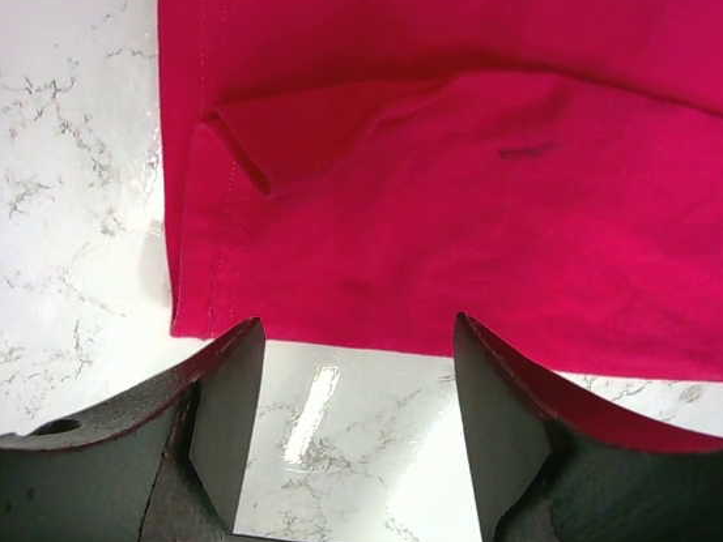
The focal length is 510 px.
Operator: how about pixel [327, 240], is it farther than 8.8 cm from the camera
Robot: Yes.
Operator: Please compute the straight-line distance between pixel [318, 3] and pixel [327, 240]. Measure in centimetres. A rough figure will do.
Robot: 8 cm.
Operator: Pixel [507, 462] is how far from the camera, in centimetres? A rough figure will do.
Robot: 10 cm.
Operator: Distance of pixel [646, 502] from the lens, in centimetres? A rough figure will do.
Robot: 5 cm.
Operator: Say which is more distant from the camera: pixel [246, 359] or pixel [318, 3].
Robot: Pixel [318, 3].
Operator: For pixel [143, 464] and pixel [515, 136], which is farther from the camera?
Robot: Pixel [515, 136].
